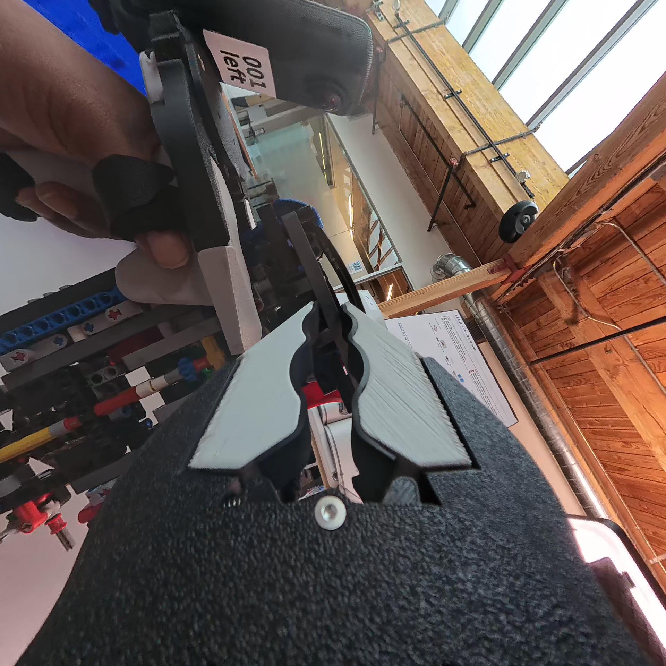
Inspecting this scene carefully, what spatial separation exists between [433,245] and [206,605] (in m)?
4.986

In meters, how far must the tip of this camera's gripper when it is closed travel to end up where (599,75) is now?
4.725

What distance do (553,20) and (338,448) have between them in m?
5.318

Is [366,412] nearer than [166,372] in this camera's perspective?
Yes

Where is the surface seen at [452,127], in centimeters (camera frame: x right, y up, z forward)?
(150.8, 259.8, 352.6)

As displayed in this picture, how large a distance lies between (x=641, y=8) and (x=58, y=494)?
15.815 ft

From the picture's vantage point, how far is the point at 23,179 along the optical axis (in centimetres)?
13.0

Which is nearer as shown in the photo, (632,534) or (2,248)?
(2,248)

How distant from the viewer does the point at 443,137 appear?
3620mm

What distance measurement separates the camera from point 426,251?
14.760ft

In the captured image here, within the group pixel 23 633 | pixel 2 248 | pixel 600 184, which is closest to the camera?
pixel 23 633

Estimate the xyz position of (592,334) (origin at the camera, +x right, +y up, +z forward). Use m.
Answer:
(2.436, -0.018, 2.619)

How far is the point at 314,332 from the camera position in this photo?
12.7 cm

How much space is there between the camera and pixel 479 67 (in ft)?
12.626

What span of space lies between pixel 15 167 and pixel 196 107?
0.088 metres

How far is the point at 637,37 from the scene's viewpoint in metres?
2.577

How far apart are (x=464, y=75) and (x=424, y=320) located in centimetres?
494.0

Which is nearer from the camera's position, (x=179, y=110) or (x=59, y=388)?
(x=179, y=110)

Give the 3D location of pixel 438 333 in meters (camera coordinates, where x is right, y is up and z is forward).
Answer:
(0.238, -0.001, 0.628)

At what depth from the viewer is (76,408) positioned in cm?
14.5

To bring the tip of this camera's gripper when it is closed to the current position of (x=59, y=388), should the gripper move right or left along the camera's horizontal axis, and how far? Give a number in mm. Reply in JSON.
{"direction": "left", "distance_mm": 139}

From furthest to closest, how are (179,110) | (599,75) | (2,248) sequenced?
1. (599,75)
2. (2,248)
3. (179,110)

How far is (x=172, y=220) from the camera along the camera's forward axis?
119 mm

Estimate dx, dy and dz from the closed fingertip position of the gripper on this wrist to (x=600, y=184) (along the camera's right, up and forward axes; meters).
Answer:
(1.733, 0.947, 1.655)

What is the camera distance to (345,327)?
130 millimetres

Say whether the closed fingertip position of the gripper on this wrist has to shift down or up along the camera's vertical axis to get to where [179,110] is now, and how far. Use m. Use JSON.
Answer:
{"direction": "up", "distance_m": 0.071}

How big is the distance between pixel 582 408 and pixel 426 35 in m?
5.541
